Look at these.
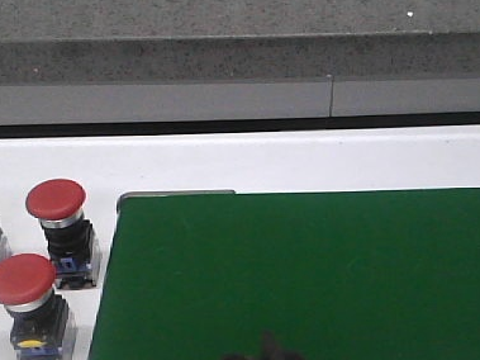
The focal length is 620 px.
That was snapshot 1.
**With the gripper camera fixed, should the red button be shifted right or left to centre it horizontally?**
Right

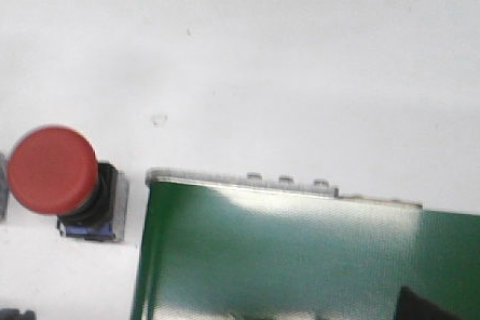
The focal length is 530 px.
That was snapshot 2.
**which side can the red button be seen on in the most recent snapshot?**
Left

